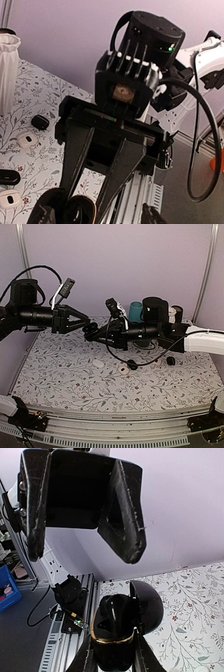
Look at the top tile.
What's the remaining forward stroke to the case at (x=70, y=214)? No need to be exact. 2 cm
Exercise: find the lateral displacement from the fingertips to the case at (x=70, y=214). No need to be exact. Left 2 cm
